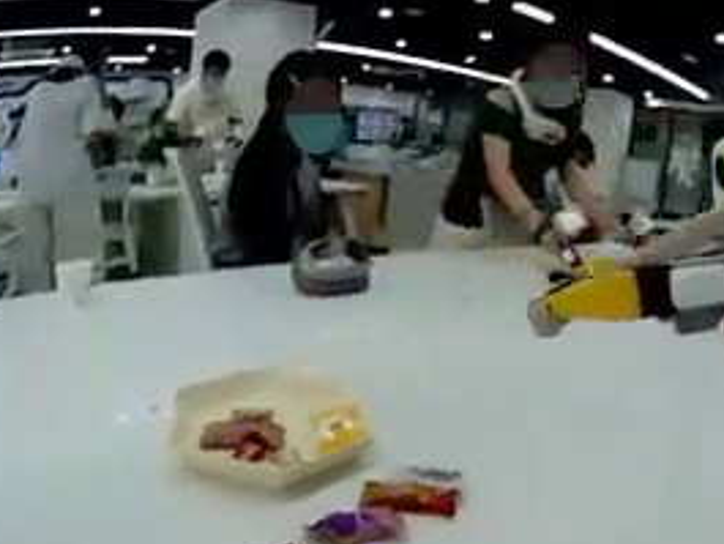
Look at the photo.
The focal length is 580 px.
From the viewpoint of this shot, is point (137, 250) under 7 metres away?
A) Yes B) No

A) Yes

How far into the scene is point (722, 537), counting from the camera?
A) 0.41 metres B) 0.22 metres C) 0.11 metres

A) 0.41 metres

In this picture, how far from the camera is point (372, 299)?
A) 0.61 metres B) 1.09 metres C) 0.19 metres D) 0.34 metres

B) 1.09 metres

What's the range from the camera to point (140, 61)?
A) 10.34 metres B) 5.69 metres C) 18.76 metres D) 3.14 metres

B) 5.69 metres

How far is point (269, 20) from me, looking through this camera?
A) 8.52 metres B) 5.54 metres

B) 5.54 metres

